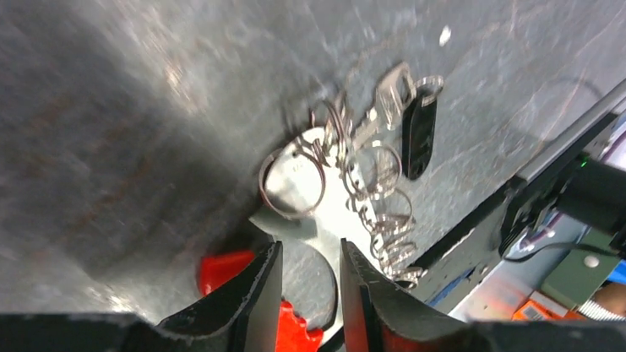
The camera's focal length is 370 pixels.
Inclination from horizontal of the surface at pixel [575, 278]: 90 degrees
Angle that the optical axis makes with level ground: 41 degrees
